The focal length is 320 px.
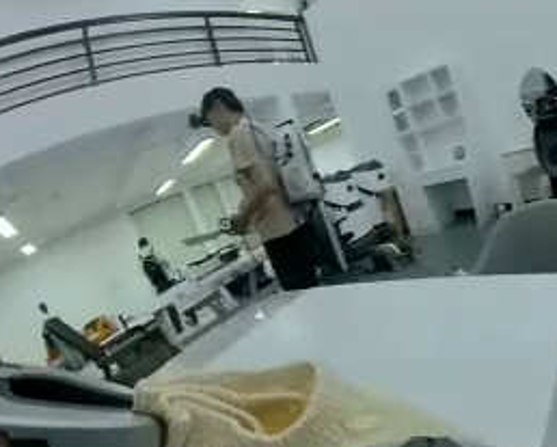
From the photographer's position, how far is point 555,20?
2298mm

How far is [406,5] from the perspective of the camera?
140.33 inches

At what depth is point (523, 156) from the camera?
263.8 centimetres

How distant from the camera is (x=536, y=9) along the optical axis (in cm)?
242.2

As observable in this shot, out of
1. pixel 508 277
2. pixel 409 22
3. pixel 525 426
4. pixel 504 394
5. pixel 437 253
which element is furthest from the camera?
pixel 409 22

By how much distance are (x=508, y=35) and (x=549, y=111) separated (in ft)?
5.037

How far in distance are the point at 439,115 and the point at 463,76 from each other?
54.1cm

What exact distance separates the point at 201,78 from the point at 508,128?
3.631 metres

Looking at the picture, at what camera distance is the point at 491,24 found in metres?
2.847

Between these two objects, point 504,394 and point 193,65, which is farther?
point 193,65

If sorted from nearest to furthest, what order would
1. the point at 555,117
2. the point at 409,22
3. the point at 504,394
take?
1. the point at 504,394
2. the point at 555,117
3. the point at 409,22

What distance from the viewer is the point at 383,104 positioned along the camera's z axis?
4.224 meters

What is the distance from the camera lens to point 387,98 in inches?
159.79

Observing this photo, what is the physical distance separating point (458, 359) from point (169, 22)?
16.466ft

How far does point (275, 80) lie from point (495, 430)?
4.930 metres

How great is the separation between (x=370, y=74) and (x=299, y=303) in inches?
164.95

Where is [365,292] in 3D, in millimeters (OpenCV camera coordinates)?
(194, 158, 734)

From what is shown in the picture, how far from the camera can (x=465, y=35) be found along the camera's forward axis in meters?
3.110

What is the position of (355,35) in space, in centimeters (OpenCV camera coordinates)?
(85.0, -259.8, 429.1)

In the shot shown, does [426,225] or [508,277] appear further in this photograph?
[426,225]

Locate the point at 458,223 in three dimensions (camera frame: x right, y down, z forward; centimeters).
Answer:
(215.7, -5.4, 361.8)

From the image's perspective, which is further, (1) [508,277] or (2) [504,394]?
(1) [508,277]

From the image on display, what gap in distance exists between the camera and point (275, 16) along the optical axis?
4.924 m
